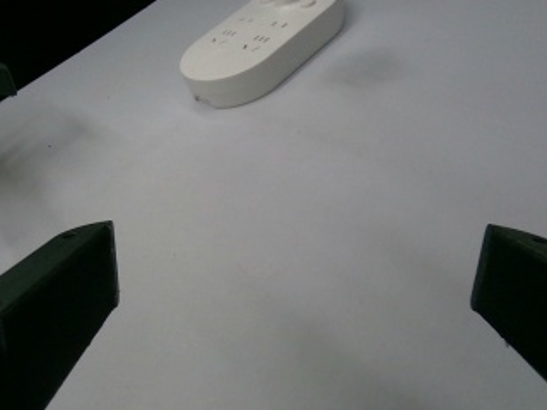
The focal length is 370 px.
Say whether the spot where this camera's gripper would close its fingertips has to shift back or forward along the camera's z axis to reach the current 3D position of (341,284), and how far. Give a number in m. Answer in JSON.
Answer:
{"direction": "forward", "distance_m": 0.080}

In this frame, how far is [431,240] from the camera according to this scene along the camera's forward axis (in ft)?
0.64

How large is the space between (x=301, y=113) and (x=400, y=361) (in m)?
0.19

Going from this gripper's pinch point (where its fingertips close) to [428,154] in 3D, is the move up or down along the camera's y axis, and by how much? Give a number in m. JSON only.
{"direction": "up", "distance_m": 0.037}

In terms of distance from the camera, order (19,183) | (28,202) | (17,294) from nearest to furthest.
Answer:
(17,294) < (28,202) < (19,183)

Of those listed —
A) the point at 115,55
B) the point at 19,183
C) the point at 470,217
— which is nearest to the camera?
the point at 470,217

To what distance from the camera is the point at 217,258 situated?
0.735 ft

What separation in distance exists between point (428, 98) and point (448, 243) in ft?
0.39

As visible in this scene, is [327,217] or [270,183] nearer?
[327,217]

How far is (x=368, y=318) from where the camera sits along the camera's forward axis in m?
0.18

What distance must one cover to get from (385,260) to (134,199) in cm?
18.8

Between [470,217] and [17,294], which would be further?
[470,217]

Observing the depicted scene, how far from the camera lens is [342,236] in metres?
0.21

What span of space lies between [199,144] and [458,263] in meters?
0.21

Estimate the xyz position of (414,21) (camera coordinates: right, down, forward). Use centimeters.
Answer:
(12.3, -16.1, 32.9)

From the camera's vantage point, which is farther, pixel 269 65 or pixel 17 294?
pixel 269 65

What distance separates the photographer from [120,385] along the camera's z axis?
189 millimetres

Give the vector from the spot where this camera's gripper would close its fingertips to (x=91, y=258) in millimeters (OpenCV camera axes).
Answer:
(-44, 5, -32)

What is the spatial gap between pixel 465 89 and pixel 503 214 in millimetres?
106

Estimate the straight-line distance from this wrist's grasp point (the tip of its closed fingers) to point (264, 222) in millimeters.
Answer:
120

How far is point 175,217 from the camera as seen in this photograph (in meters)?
0.26

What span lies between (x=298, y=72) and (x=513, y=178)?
0.19 meters

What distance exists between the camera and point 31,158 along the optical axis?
366 millimetres

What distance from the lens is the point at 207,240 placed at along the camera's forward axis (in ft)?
0.77

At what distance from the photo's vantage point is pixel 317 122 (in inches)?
10.95

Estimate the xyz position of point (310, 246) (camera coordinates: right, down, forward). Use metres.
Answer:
(0.021, 0.024, 0.212)

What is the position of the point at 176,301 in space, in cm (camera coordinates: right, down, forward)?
(-5.6, 5.6, 21.2)
